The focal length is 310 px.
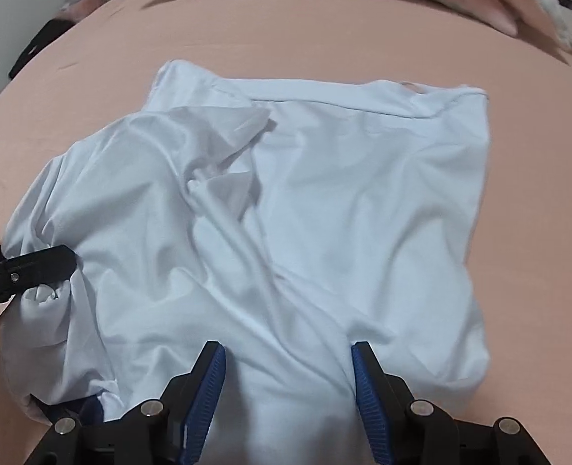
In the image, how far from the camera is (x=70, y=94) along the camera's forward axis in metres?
0.366

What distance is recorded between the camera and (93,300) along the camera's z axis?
0.437 ft

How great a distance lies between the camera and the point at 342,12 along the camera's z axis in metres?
0.371

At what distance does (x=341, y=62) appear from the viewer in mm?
283

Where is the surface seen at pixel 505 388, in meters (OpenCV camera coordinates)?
(0.120, 0.080, 0.119)

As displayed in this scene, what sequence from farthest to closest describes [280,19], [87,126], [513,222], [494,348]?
[280,19] > [87,126] > [513,222] > [494,348]

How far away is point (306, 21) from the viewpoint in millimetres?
356

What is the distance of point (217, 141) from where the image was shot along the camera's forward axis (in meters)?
0.178

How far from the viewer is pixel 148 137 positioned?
0.165 metres

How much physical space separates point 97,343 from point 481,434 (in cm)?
16.3

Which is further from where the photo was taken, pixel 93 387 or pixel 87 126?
pixel 87 126

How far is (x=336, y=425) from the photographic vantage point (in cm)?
9.9

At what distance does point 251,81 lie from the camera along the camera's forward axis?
27.4 centimetres

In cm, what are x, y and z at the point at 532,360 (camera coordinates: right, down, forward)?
(14.3, 6.9, 12.3)

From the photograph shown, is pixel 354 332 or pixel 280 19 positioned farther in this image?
pixel 280 19

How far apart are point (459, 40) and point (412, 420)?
0.455 metres

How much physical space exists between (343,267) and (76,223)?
141 mm

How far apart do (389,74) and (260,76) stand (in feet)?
0.416

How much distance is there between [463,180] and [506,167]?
7.5 centimetres

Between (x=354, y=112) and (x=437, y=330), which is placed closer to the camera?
(x=437, y=330)

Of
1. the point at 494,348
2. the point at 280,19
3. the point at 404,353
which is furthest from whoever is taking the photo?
the point at 280,19

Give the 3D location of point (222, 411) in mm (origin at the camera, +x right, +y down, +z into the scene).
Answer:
(-25, 68, 102)

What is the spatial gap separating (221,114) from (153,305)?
0.132 metres
